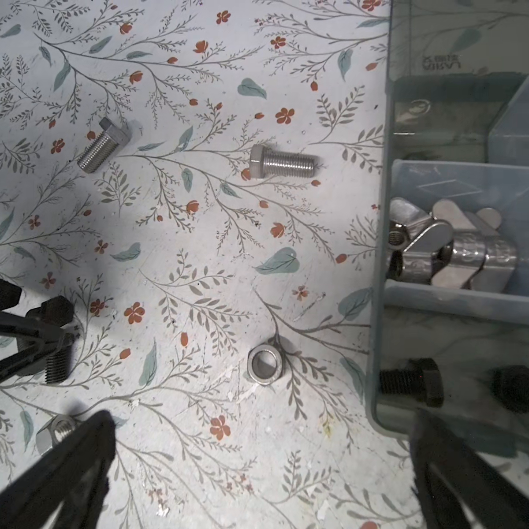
If the image were flipped top to bottom before planning, on which side, right or left, would the stowed screw at column 410, row 383 appear?
Right

Hit the organizer case at column 378, row 320 from its left side, as seen in the image: would it move toward the picture's middle?
No

If a curtain were drawn across the photo starting from the right edge, would the organizer case at column 378, row 320 be hidden before the centre is?
Yes

When laying out callouts, which side of the stowed screw at column 410, row 383, left or right, is nearer the gripper?
Left

